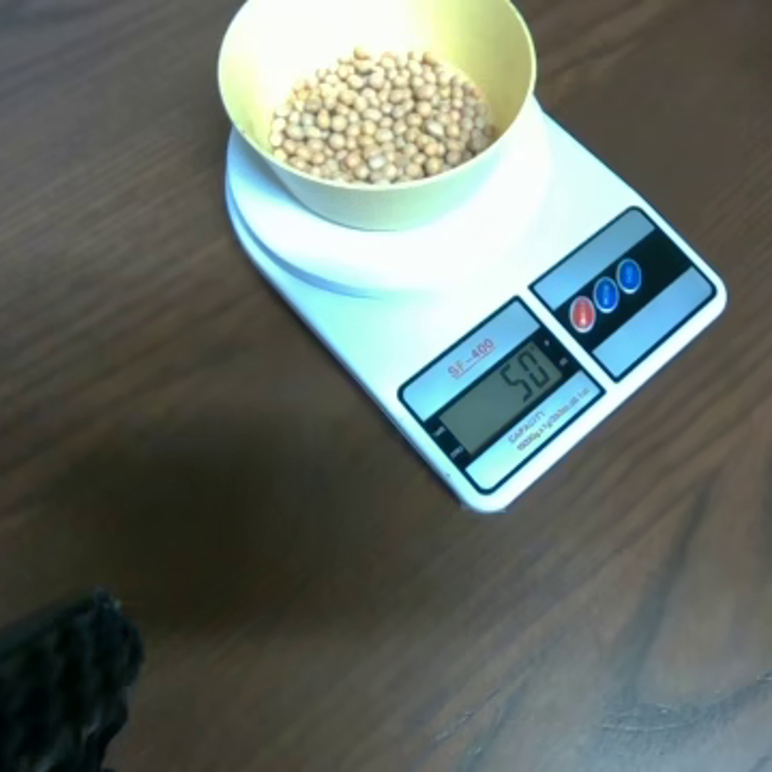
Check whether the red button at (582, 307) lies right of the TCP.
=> Yep.
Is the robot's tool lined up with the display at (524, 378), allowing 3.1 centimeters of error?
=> Nope.
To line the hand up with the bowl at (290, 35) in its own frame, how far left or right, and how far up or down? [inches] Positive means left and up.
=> 2.9, 3.0
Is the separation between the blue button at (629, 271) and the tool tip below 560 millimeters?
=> Yep.
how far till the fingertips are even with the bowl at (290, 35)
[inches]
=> 9.7
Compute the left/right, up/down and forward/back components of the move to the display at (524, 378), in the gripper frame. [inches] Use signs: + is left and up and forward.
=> -0.9, -1.9, 7.3
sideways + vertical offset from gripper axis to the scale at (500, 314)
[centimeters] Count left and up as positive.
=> -1.2, -2.8
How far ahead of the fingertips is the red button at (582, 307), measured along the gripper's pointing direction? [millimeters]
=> 209
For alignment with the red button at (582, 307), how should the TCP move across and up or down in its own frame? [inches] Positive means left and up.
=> -1.8, -1.1
